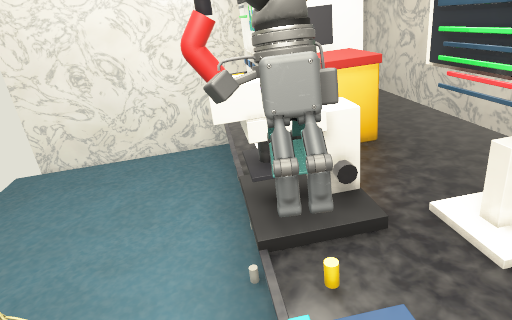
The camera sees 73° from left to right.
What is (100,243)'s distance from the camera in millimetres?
2420

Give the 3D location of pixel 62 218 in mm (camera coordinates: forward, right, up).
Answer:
(2819, -1584, -479)

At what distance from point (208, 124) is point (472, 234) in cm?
339.0

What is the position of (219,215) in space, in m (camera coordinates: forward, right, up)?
(2.578, -0.273, -0.416)

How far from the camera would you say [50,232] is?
2.637 m

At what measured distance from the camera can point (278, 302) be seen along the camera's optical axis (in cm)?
60.9

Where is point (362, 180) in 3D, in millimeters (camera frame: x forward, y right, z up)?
(1006, 311, -60)

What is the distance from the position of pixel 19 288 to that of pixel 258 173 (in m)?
2.059

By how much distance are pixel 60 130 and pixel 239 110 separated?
356.8cm

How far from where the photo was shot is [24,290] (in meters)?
2.055

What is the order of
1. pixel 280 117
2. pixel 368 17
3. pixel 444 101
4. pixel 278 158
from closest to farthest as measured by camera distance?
pixel 278 158
pixel 280 117
pixel 444 101
pixel 368 17

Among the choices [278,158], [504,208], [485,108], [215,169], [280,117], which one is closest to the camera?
[278,158]

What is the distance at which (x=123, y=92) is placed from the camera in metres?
3.622

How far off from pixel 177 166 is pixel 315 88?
10.996 feet

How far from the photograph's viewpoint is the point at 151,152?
3.910m

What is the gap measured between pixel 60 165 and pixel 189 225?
2.159m

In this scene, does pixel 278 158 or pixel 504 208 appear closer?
pixel 278 158

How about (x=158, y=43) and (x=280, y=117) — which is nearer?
(x=280, y=117)

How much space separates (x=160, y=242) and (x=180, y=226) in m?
0.202

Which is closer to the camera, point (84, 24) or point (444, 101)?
point (444, 101)

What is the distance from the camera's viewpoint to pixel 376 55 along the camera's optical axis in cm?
115.0

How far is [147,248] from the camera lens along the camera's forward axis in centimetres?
230.1

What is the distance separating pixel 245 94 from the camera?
733 millimetres
